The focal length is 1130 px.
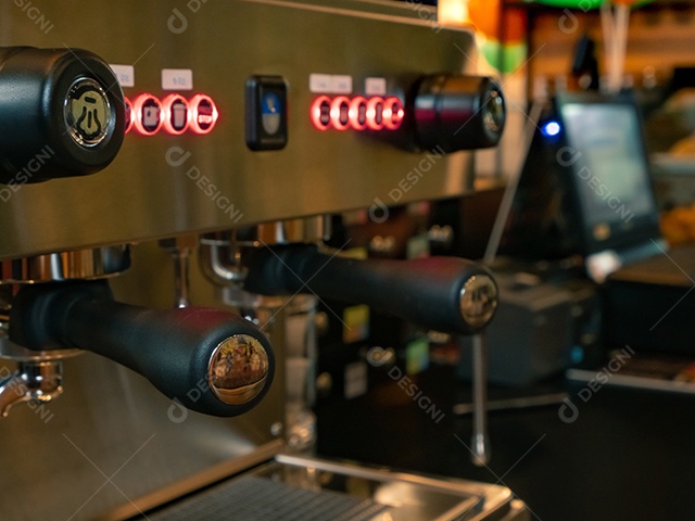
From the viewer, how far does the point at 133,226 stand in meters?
0.63

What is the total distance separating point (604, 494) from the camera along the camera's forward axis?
4.22ft

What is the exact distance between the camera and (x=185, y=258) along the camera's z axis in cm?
80

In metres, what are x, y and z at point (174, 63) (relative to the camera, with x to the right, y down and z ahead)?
(-0.10, -0.11, 0.65)

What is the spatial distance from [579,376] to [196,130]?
1.23 m

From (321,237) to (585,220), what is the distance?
1083 mm

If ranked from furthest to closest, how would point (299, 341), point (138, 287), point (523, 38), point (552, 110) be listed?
point (523, 38) > point (552, 110) > point (299, 341) > point (138, 287)

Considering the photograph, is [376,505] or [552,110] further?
[552,110]

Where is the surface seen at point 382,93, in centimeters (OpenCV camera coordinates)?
(3, -12, 83)

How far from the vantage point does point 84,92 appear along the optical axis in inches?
19.8

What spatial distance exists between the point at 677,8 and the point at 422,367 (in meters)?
3.89

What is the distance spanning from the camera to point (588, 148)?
6.24ft

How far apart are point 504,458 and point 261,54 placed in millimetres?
801

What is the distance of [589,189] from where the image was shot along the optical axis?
1883mm

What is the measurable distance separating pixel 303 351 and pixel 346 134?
41 centimetres

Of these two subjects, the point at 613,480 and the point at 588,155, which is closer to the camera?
the point at 613,480

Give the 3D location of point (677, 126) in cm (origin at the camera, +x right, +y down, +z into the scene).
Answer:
(76, -31, 263)

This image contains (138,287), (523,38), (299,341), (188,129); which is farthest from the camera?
(523,38)

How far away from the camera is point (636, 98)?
2.31 metres

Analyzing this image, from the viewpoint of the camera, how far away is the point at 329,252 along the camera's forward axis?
0.87 metres

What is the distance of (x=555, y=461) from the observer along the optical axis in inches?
54.4

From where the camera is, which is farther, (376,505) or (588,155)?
(588,155)

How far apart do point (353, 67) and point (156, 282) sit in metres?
0.27
